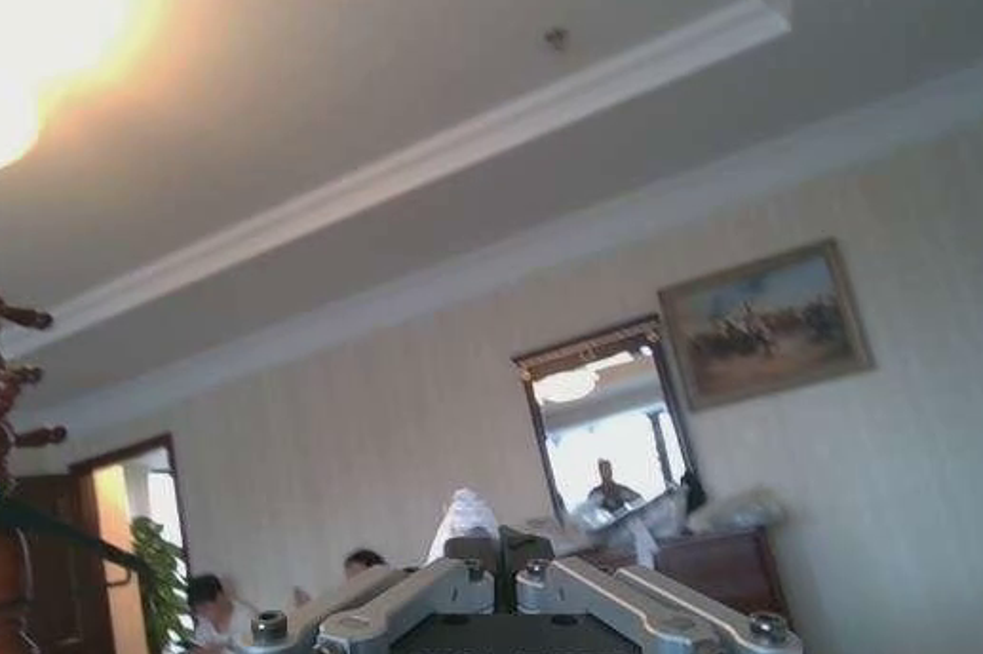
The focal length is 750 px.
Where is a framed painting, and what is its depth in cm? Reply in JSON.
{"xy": [761, 326], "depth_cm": 342.9}
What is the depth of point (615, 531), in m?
3.162
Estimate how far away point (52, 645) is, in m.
4.583
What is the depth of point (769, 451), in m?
3.366
